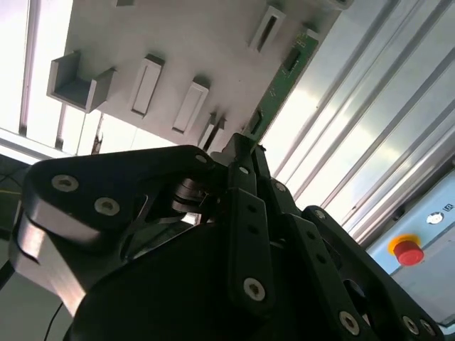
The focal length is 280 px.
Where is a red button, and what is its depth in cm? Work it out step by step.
Location: (409, 255)
Opposite edges: (402, 241), (415, 264)
Size in the image = sqrt((415 - 402)^2 + (264 - 241)^2) = 26 px
Physical size: about 3.0 cm
Depth = focal length * physical size / size in the image = 280 * 3.0 / 26 = 32.3 cm
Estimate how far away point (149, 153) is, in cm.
10.3
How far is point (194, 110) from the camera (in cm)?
27.4
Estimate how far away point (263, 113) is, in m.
0.166
